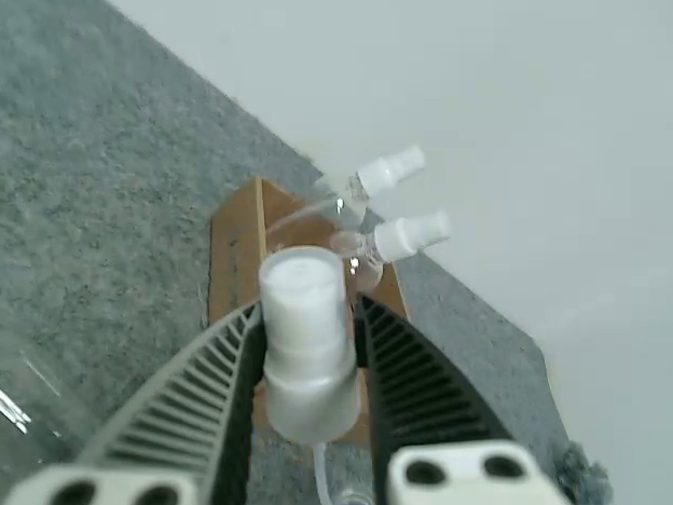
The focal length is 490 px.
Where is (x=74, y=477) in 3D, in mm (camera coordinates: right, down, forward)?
(-40, 34, 74)

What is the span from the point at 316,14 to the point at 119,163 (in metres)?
0.255

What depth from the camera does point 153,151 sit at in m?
0.416

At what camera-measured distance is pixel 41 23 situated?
0.396 metres

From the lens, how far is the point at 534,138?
23.45 inches

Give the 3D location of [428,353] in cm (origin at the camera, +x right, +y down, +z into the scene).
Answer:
(2.0, 2.2, 10.6)

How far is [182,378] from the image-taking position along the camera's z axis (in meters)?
0.100

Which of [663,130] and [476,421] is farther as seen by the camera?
[663,130]

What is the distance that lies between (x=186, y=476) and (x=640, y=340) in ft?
2.964

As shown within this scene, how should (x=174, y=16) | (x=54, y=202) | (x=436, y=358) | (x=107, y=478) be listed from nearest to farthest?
(x=107, y=478)
(x=436, y=358)
(x=54, y=202)
(x=174, y=16)

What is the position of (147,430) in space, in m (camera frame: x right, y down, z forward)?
(-0.034, 0.031, 0.087)

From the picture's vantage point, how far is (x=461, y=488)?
7.3cm

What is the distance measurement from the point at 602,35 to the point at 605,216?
27.0 centimetres

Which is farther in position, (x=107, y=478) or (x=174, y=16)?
(x=174, y=16)

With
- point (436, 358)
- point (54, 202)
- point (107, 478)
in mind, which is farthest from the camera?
point (54, 202)

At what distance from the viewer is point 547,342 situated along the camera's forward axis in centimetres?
91.7

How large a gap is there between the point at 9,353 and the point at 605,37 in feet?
1.935

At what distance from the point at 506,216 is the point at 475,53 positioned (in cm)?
24.9

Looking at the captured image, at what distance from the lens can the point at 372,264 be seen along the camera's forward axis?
347mm

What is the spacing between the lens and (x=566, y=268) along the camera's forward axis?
77.5 centimetres

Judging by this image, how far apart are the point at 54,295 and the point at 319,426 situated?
23.4cm

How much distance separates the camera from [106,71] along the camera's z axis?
1.392 ft

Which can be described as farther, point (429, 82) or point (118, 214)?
point (429, 82)
